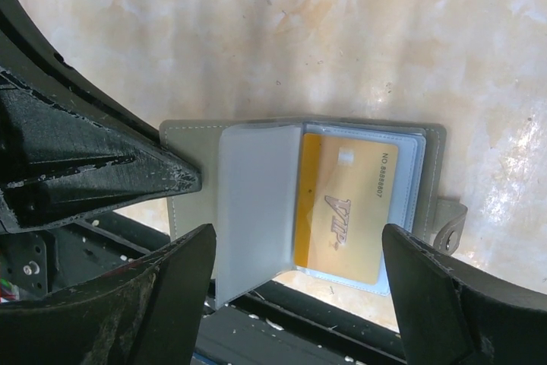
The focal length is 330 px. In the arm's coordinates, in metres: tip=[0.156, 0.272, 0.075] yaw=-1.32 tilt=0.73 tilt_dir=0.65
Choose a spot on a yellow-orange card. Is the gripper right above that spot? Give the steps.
Yellow-orange card: pixel (346, 179)
Going straight down, the gripper lands at: (327, 203)
Offset right in the picture ≈ 0.011 m
Offset up in the picture ≈ 0.016 m
Picture right, in the arm's axes = (cos(yaw), sin(yaw)) = (cos(-1.32), sin(-1.32)) = (0.248, -0.969)
Picture up, in the arm's axes = (-sin(yaw), cos(yaw)) = (0.969, 0.248)
Move = offset right * picture right + offset up * picture up = 0.011 * (0.248, -0.969) + 0.016 * (0.969, 0.248) = (0.018, -0.007) m
New position = tip + move = (0.156, 0.272) + (0.018, -0.007) = (0.174, 0.265) m
Length of the move = sqrt(0.018^2 + (-0.007)^2) = 0.019 m
Lined up (within 0.02 m)? 0.019 < 0.02, so yes
